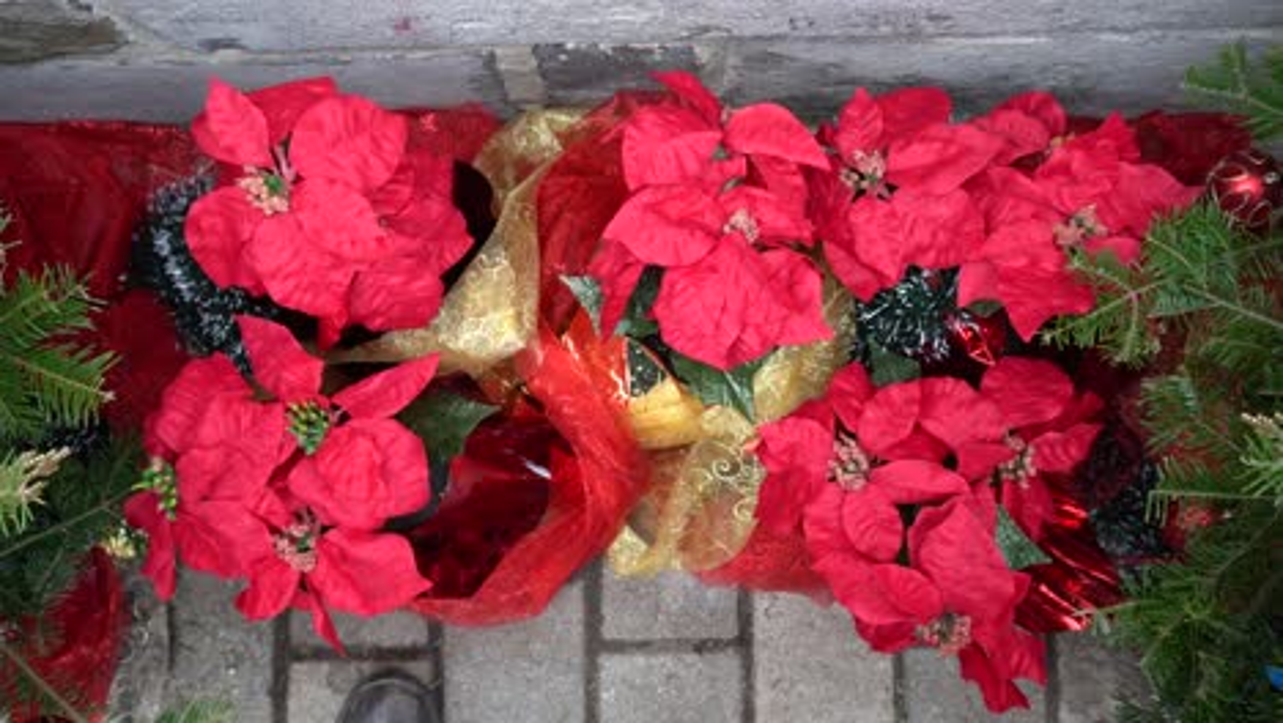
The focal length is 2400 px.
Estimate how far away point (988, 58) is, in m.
2.203
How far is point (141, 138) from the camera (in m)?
2.224
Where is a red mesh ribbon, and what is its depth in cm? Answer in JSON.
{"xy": [571, 494], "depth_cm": 221.4}
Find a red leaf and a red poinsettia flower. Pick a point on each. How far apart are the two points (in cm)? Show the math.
Red leaf: pixel (667, 225), depth ≈ 187.5 cm
Red poinsettia flower: pixel (324, 209), depth ≈ 187.4 cm
Difference in the image plane ≈ 26.8 cm
Depth difference = 187.5 - 187.4 = 0.1 cm
Distance = √(difference in the image plane² + depth difference²) = √(26.8² + 0.1²) = 26.8 cm
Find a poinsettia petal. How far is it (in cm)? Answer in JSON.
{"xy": [365, 475], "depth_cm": 188.2}
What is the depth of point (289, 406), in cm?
189.0
